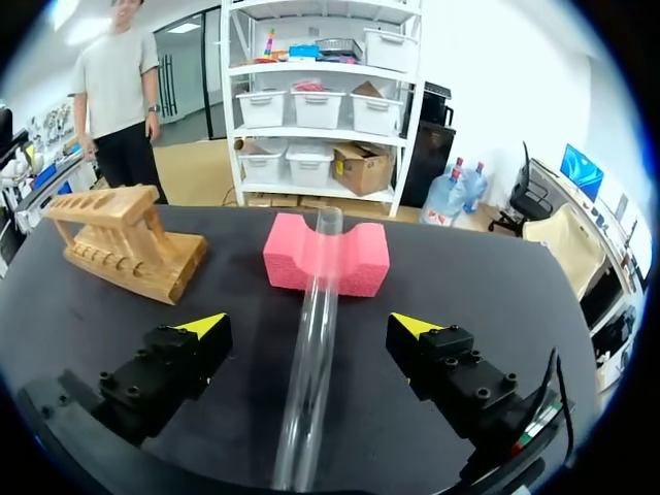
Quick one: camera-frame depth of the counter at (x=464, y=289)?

163 millimeters

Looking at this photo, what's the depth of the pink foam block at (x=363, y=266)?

134 millimeters

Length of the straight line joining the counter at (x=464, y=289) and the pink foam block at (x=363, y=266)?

114 millimeters

